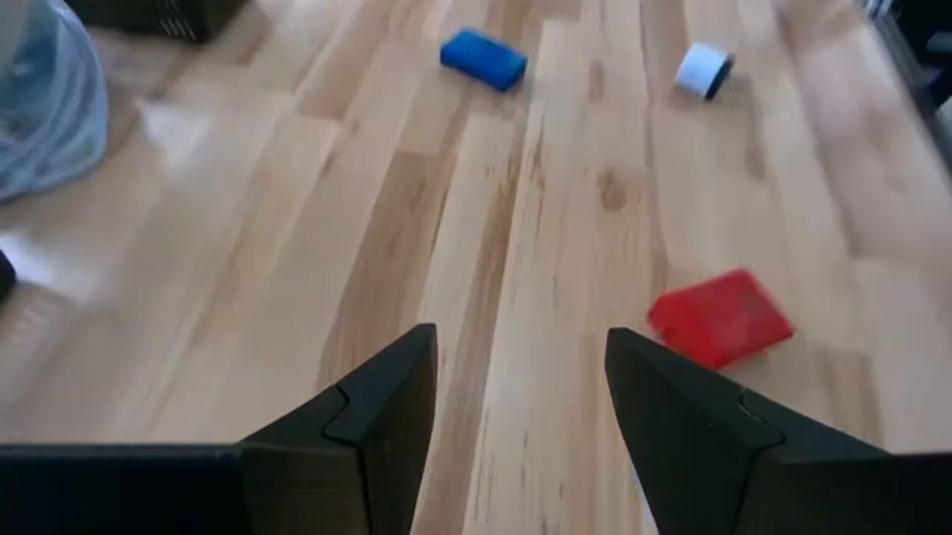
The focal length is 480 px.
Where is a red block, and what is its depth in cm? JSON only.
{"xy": [719, 321], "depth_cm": 24.6}
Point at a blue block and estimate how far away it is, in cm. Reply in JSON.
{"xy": [473, 54], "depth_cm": 37.1}
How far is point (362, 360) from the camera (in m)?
0.25
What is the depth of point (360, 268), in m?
0.28
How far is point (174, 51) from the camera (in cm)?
37.5
